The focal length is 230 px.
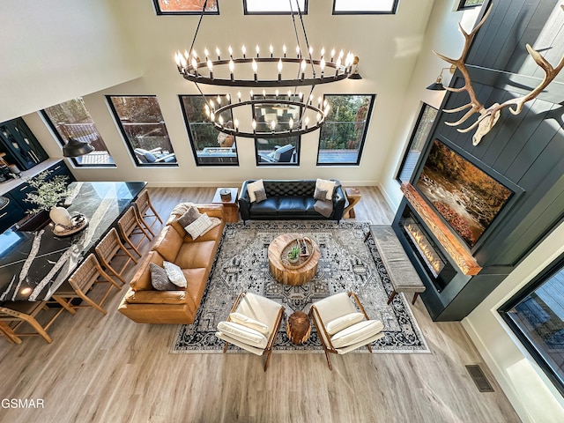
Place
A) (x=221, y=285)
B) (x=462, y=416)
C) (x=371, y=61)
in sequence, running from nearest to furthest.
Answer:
(x=462, y=416) → (x=221, y=285) → (x=371, y=61)

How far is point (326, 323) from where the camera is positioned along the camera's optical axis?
3.00 m

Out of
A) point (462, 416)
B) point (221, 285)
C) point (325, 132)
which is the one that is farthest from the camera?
point (325, 132)

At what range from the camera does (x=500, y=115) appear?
2.41m

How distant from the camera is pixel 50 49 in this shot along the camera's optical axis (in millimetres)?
3010

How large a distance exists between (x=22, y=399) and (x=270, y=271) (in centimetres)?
341

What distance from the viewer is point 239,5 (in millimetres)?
4145

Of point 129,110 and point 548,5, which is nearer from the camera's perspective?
point 548,5

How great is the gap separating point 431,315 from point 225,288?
3279mm

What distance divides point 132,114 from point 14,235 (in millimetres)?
3312

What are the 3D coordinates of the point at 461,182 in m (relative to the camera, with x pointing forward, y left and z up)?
(2.98, -2.33, 0.37)

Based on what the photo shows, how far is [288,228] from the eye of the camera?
16.7 ft

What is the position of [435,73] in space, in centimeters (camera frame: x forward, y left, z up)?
(406, -271, 243)

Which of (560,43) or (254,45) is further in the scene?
(254,45)

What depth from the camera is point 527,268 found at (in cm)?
259

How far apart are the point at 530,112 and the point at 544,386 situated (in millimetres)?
2798

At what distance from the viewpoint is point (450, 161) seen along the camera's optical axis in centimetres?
312

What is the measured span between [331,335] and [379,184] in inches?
186

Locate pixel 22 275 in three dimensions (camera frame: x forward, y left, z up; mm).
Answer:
(3109, 3509, -864)

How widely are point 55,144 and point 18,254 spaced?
139 inches

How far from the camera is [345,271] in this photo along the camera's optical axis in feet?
13.6

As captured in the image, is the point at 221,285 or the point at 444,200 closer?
the point at 444,200

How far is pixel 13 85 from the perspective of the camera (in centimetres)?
266
